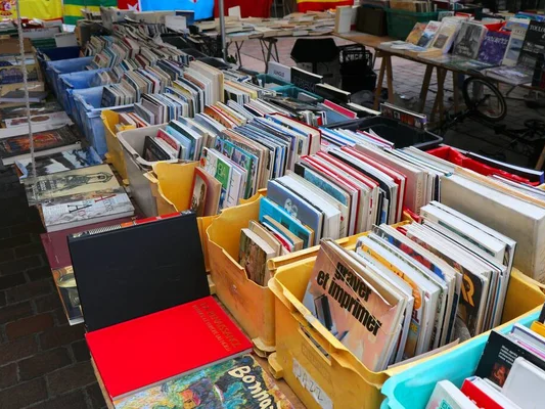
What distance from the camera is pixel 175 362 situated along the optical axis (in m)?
1.34

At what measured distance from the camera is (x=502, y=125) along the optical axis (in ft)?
16.4

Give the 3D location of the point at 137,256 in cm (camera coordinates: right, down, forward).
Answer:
(-40, 15, 150)

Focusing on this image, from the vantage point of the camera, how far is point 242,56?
886 centimetres

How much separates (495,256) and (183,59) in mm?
2510

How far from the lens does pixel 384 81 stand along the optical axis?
7.00 m

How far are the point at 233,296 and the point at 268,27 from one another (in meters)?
5.37

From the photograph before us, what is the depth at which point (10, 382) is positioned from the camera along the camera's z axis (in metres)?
2.44

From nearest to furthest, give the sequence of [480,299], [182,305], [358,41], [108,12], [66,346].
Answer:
1. [480,299]
2. [182,305]
3. [66,346]
4. [108,12]
5. [358,41]

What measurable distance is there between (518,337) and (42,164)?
2542 millimetres

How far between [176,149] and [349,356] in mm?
1310

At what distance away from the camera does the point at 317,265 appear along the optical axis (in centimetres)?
121

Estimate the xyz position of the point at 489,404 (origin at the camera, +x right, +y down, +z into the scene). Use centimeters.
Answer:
(36, 33, 82)

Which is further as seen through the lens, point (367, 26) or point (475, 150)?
point (367, 26)

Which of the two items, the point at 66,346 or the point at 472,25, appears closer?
the point at 66,346

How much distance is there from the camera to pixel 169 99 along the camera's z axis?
252 cm

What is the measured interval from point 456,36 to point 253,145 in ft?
12.5

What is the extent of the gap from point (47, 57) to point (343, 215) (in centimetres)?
353

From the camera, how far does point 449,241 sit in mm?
1203

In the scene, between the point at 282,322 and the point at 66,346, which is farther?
the point at 66,346

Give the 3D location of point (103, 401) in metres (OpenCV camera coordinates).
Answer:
(-0.76, 0.89, 2.30)

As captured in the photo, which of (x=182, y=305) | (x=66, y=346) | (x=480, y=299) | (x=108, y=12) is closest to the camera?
(x=480, y=299)

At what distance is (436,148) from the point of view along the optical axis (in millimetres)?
1924
